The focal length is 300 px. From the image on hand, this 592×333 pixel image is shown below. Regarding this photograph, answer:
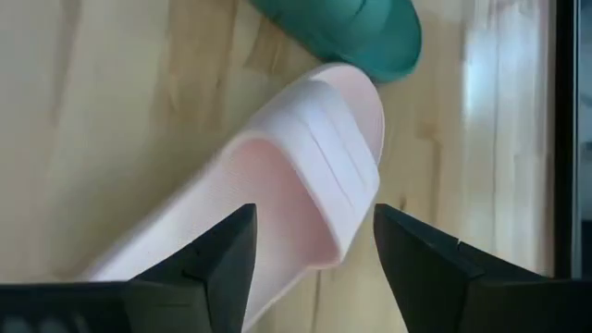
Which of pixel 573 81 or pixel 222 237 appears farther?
pixel 573 81

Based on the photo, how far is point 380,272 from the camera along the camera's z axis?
25.7 cm

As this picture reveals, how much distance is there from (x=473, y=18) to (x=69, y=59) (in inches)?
15.34

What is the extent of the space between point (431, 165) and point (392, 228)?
0.23m

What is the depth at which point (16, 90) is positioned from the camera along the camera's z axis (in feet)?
0.51

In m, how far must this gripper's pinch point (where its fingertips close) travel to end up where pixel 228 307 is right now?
0.05

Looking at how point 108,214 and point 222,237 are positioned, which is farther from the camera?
point 108,214

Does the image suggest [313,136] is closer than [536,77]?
Yes

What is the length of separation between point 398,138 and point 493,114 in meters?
0.16

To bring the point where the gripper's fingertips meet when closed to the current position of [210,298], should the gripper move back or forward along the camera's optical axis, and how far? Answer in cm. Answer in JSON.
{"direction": "back", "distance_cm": 5.0}

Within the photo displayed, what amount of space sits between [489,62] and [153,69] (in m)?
0.36

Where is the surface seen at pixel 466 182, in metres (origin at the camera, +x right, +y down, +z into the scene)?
(0.180, 0.018, 0.317)

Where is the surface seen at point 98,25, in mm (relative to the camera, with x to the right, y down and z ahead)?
(-115, -81, 174)

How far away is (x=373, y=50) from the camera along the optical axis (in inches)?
9.62

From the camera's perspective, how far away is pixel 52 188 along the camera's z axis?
159 mm

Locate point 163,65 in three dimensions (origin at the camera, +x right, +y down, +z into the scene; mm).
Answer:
(-83, -63, 189)

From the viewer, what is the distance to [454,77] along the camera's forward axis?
320mm

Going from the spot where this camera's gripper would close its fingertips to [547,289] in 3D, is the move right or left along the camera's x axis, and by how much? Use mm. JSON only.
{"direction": "right", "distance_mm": 27}

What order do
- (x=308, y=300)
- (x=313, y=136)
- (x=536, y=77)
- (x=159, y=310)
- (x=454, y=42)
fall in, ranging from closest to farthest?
1. (x=159, y=310)
2. (x=313, y=136)
3. (x=308, y=300)
4. (x=454, y=42)
5. (x=536, y=77)

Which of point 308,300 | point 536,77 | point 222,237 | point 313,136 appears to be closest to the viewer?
point 222,237

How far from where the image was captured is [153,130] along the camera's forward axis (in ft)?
0.60

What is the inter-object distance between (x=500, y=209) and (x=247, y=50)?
1.064 ft

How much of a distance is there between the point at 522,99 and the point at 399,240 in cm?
40.0

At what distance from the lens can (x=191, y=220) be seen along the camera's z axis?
17.4cm

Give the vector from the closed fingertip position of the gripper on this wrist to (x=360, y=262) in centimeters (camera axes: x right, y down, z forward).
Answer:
(4.2, 6.1, 13.9)

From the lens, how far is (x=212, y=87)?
0.663 ft

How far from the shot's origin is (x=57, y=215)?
0.16 m
